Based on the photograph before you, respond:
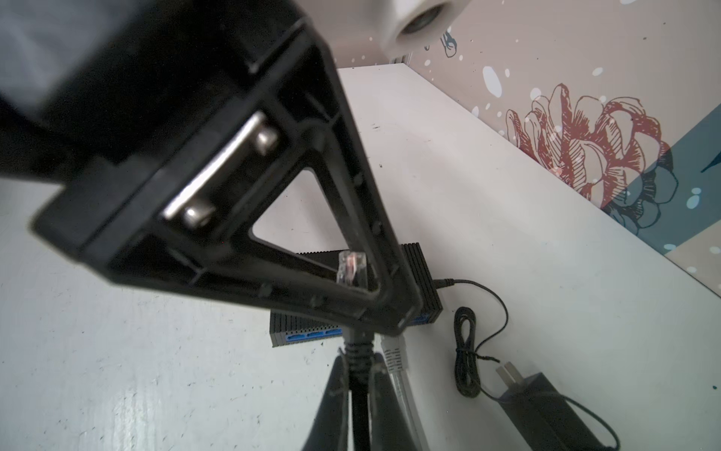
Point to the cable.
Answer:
(359, 410)

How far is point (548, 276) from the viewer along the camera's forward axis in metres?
0.278

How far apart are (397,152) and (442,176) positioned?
0.253 feet

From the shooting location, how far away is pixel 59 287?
0.214m

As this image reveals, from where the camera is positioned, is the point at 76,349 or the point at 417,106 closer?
the point at 76,349

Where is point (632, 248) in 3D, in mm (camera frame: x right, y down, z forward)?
(347, 32, 321)

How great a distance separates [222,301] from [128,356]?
20.5 centimetres

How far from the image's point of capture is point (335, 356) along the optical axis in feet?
0.671

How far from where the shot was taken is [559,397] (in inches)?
6.79

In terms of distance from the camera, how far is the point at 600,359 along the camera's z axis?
228 millimetres

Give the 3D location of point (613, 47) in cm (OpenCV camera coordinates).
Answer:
(34.9, -22.3, 34.6)

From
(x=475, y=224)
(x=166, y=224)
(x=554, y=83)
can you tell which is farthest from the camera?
(x=554, y=83)

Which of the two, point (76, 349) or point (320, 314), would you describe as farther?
point (76, 349)

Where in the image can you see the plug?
(352, 269)

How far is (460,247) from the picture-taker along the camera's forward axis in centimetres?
28.9

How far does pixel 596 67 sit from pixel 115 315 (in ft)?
2.070

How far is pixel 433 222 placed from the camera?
30.9cm

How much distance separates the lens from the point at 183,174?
0.049 m

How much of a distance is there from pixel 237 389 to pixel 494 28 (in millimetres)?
635
